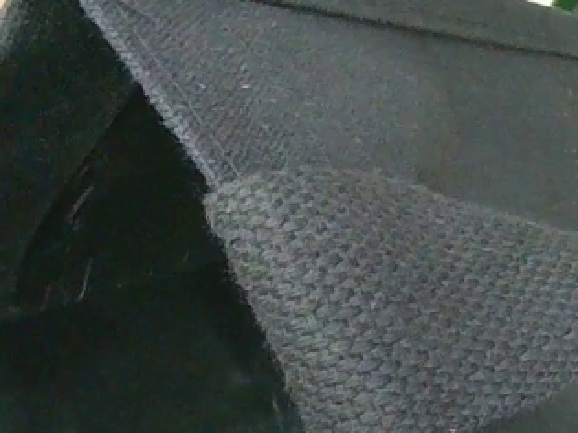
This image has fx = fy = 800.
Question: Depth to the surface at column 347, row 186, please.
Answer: approximately 101 millimeters

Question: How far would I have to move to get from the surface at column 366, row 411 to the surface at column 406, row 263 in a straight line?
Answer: approximately 19 millimeters

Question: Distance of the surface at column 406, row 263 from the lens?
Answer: approximately 97 millimeters

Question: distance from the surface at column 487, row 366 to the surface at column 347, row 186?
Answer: approximately 28 millimeters

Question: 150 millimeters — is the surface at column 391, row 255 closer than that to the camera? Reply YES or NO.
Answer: YES

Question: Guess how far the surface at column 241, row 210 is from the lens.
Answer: approximately 98 millimeters

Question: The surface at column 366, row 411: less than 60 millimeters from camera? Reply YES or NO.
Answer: NO

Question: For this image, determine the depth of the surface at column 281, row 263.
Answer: approximately 95 millimeters

